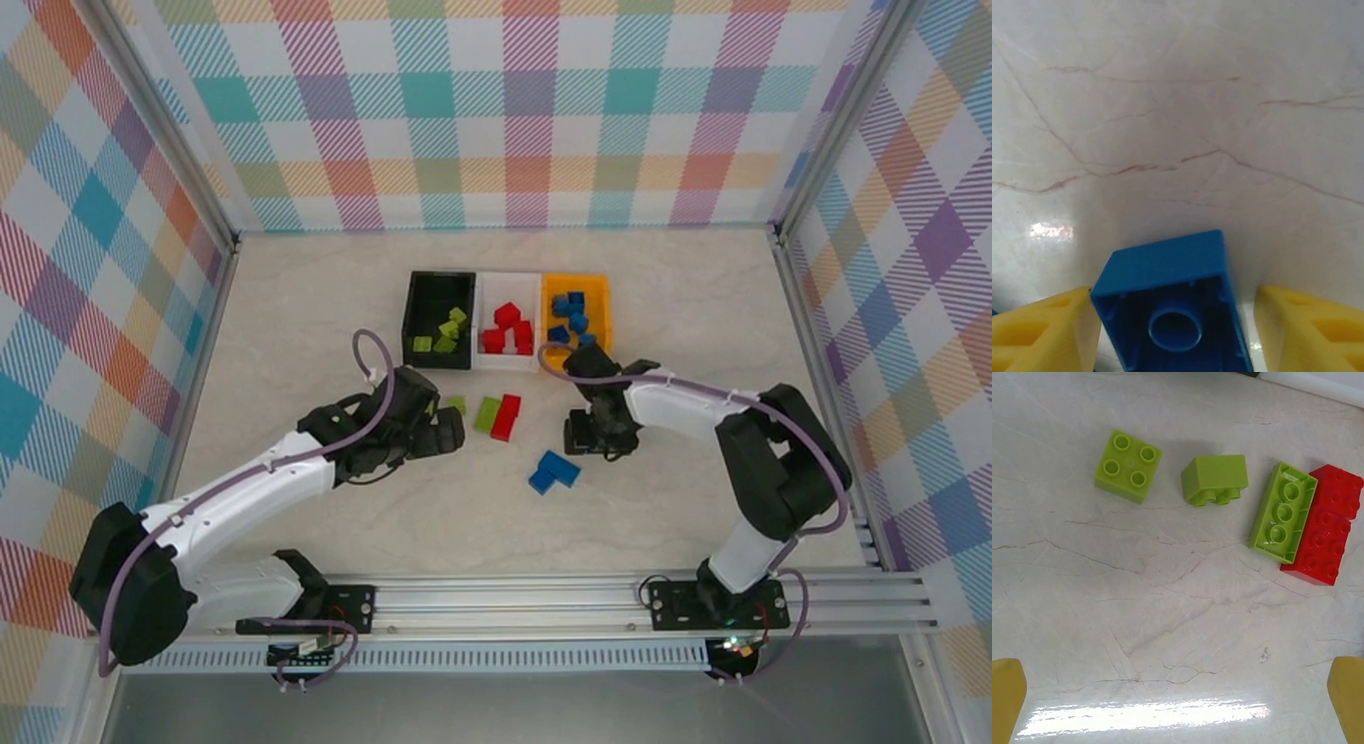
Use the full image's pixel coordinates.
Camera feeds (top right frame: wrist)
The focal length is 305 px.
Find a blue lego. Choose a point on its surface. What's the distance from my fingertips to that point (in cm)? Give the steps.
Where the fingertips would meet: at (1178, 301), depth ≈ 9.3 cm
Blue lego: at (1162, 271), depth ≈ 7.2 cm
Ahead = object depth − fingertip depth = 7.2 − 9.3 = -2.1 cm
Right of the fingertips ≈ -0.4 cm
Down from the fingertips ≈ -1.5 cm
Total distance = √(ahead² + right² + down²) = √((-2.1)² + (-0.4)² + (-1.5)²) = 2.6 cm
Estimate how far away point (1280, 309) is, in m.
0.074
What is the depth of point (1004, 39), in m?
0.074
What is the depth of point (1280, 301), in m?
0.077
